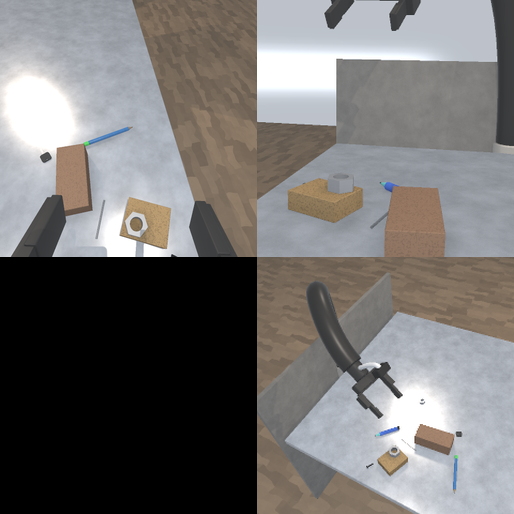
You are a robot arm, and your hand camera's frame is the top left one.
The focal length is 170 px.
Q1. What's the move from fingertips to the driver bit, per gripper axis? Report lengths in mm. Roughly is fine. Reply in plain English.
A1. Reaching the driver bit means the fingers travel 65 millimeters left, 221 millimeters down and 173 millimeters forward.

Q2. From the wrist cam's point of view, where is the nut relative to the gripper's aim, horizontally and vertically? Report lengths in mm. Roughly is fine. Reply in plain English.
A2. In the plane normal to the approach direction, the tool must move to align with the nut by 24 millimeters right and 188 millimeters down.

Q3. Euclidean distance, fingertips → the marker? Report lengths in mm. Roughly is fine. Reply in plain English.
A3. Straight-line range from the fingertips to the marker: 363 millimeters.

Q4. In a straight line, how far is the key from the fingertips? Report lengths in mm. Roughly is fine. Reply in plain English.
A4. From the end effector fingertips to the key it is 388 millimeters.

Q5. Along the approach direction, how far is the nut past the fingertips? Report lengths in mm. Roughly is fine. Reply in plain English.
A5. Looking down the gripper's axis, the fingertips are behind the nut by 143 millimeters.

